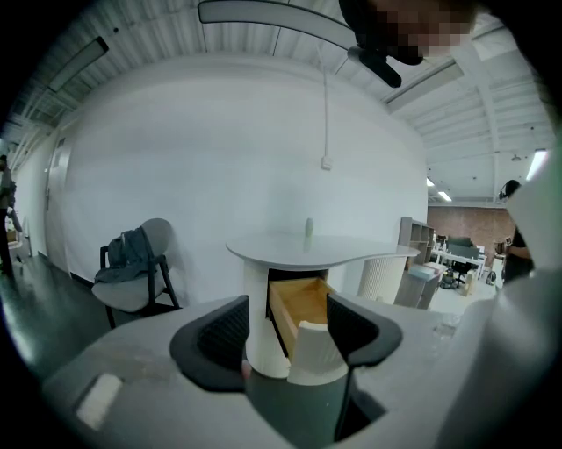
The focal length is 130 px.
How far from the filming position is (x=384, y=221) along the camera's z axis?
118.4 cm

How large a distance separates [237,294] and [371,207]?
4.505 ft

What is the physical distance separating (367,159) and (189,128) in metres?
1.513

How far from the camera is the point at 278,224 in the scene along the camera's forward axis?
914mm

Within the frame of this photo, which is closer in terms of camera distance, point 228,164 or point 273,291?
point 273,291

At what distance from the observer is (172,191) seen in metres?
0.706

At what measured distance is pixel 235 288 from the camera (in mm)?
882

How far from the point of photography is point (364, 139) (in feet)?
3.400

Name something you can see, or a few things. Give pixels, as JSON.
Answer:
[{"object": "chair", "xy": [132, 298]}, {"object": "white dressing table", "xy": [308, 250]}]

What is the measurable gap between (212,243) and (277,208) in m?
0.503

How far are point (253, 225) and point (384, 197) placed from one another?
4.246ft

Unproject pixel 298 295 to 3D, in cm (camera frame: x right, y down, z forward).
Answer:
(4.9, 27.3, 50.2)

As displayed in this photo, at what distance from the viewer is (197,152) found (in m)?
0.719

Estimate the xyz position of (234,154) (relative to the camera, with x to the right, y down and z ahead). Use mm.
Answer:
(-349, -496, 786)

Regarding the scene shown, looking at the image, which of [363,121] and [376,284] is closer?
[376,284]

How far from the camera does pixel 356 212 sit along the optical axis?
1078 millimetres

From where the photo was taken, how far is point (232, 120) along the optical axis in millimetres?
747

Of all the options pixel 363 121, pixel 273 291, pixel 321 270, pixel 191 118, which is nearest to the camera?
pixel 273 291
